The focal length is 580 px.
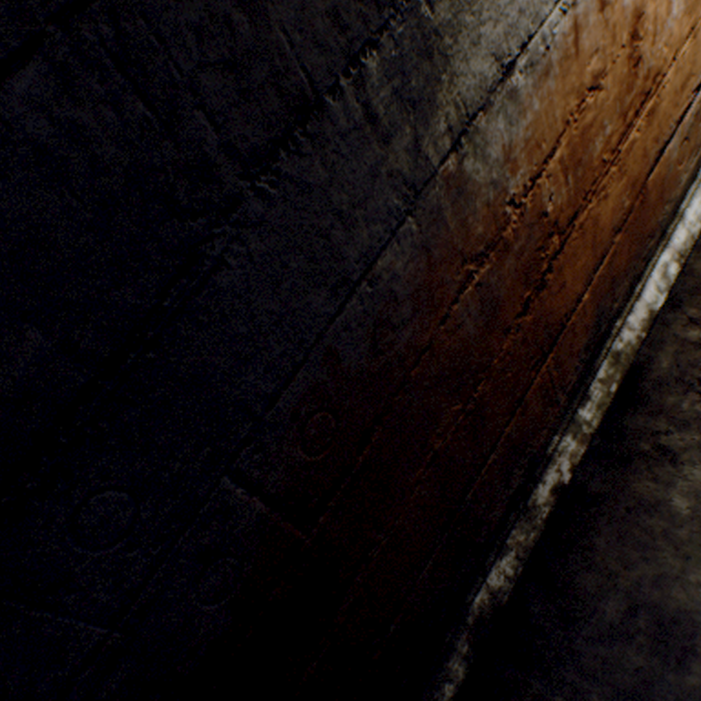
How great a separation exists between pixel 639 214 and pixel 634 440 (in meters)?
0.94

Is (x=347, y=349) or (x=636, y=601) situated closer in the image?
(x=347, y=349)

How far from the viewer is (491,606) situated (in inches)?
86.0

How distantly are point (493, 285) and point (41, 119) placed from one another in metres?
1.24

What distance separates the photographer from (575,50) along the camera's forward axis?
172 centimetres

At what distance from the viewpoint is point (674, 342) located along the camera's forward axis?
261cm

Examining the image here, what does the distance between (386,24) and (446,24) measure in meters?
0.19

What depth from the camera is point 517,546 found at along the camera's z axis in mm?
2264

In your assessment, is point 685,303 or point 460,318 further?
point 685,303

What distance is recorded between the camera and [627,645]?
1.97m

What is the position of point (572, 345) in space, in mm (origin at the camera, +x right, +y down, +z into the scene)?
(875, -7, 2280)

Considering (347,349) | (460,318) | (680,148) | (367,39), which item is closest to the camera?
(367,39)

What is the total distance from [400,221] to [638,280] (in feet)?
5.87

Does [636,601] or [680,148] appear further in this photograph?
[680,148]

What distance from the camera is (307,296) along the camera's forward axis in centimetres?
117

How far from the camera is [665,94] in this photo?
231 cm

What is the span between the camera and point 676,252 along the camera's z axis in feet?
9.15

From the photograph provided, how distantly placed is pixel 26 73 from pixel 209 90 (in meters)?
0.26

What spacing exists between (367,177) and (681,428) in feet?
6.17

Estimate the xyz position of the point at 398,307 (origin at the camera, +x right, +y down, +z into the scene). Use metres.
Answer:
(0.12, -0.09, 1.40)

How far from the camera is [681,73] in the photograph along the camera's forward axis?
2381mm

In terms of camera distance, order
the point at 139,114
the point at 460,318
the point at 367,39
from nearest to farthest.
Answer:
the point at 139,114, the point at 367,39, the point at 460,318

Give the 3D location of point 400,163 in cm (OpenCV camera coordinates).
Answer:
(11, -39, 129)
